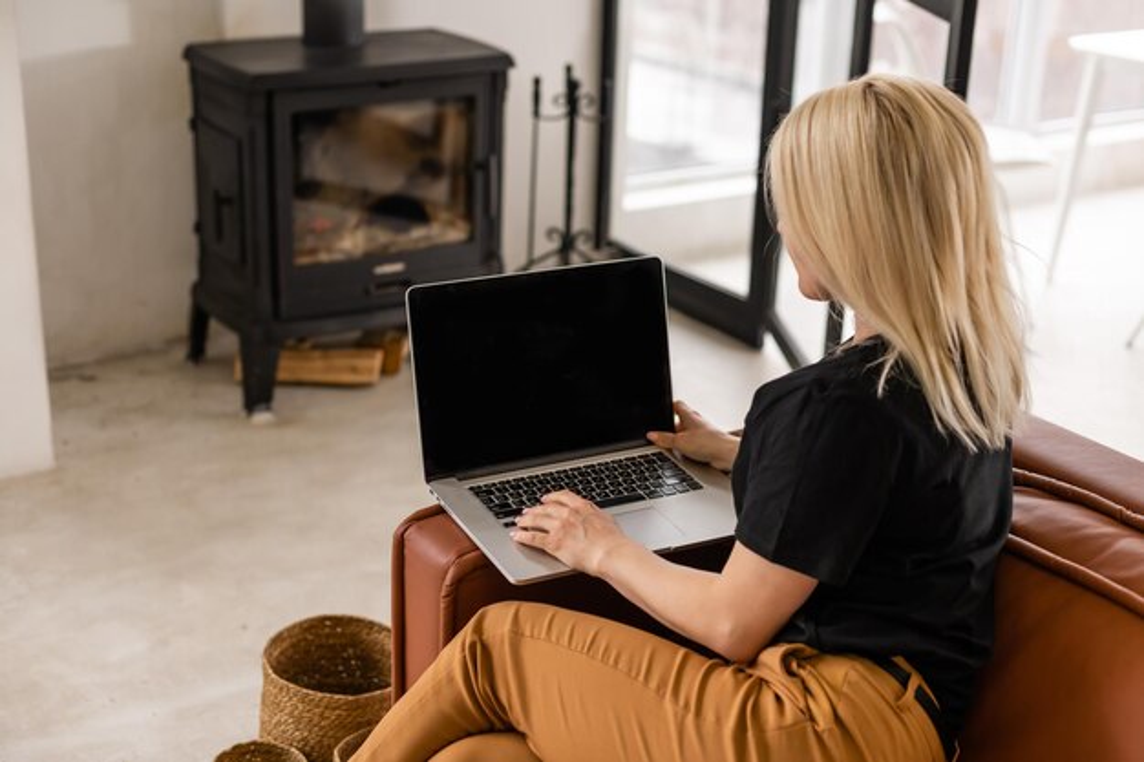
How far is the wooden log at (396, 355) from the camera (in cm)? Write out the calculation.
Opposite edges: (395, 329), (394, 375)
Physical size ~ 11.8 cm
Size in the image = sqrt((395 - 394)**2 + (375 - 329)**2) = 46 px
Focal length ~ 1550 px
Distance from the camera = focal length * physical size / size in the image = 1550 * 11.8 / 46 = 397.6 cm
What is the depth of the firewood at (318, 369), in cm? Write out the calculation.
Opposite edges: (233, 365), (382, 367)
Physical size ~ 37.0 cm
Size in the image = sqrt((382 - 233)**2 + (367 - 365)**2) = 149 px
Distance from the camera = focal length * physical size / size in the image = 1550 * 37.0 / 149 = 384.9 cm
